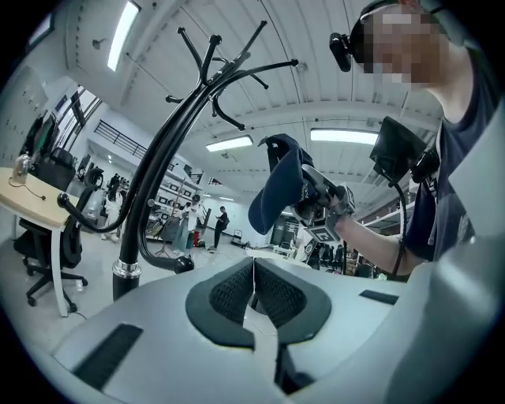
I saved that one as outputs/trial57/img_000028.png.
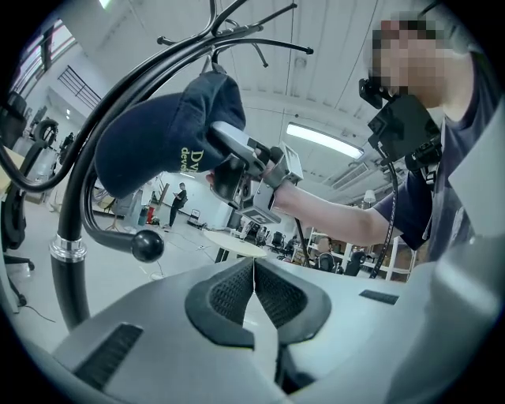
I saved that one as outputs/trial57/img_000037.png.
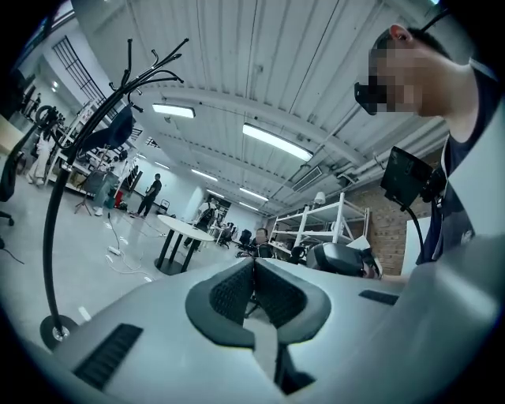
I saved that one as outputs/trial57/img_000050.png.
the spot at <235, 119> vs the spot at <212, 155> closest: The spot at <235, 119>
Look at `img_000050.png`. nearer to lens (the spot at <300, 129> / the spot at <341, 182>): The spot at <300, 129>
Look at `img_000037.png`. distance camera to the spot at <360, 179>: 1.91 metres
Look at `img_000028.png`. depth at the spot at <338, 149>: 1.89 metres
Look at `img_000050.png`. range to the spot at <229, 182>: 4.62 metres
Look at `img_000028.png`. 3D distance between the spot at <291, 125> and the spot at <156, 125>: 3.13 metres
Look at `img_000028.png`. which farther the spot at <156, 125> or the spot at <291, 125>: The spot at <156, 125>
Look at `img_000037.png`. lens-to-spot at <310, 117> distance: 1.51 metres
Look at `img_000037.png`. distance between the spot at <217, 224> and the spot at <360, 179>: 5.35 metres
